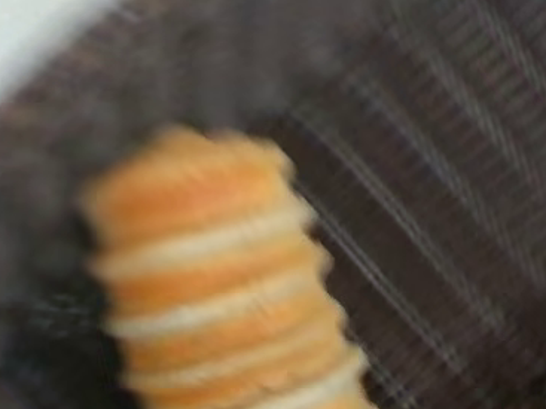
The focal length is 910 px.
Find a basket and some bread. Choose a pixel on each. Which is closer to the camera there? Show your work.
Basket: at (457, 104), depth: about 34.6 cm
Bread: at (226, 321), depth: about 26.5 cm
Depths: 26.5 < 34.6
Closer: bread
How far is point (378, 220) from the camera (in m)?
0.34
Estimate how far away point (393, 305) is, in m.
0.34
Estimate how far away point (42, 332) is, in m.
0.31
